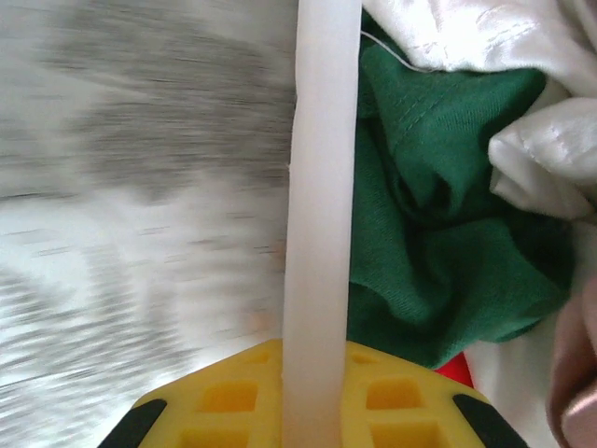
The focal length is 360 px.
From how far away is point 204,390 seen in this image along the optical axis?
0.068m

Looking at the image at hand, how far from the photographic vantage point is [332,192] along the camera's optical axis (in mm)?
67

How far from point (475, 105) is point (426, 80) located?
0.078ft

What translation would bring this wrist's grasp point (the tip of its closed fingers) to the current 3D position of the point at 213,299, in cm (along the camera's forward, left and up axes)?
(7.3, 4.2, 0.0)

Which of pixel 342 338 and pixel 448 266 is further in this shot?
pixel 448 266

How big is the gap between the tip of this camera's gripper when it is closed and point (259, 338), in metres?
0.087

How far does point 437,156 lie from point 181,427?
14.2 cm

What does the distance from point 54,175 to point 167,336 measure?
8.0 centimetres

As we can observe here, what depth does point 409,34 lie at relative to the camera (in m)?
0.162

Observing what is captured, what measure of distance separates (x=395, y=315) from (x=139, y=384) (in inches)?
4.39

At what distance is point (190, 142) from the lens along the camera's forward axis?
16.2cm

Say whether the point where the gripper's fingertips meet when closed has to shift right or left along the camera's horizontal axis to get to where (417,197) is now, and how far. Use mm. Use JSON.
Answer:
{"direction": "right", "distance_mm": 50}

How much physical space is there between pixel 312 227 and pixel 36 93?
0.137 meters

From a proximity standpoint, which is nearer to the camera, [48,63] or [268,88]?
[48,63]

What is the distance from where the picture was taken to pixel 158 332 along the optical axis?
0.515 ft

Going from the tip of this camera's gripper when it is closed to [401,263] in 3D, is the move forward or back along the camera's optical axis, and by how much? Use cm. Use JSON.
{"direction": "forward", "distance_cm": 4.8}

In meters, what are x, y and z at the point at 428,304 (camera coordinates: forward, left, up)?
(0.140, -0.049, -0.031)

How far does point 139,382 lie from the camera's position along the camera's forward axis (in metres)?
0.154

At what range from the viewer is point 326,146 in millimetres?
68

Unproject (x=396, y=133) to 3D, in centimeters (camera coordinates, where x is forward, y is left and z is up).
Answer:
(15.4, -4.0, 3.9)

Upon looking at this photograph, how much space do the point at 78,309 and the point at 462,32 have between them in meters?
0.198

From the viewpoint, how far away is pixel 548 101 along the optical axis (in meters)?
0.163

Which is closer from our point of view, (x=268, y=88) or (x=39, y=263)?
(x=39, y=263)

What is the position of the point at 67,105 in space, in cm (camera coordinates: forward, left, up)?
(14.3, 9.3, 4.7)

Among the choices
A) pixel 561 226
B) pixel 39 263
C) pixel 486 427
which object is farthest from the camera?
pixel 561 226

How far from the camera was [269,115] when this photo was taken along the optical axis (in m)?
0.177

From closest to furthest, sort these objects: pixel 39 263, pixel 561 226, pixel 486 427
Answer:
pixel 486 427 → pixel 39 263 → pixel 561 226
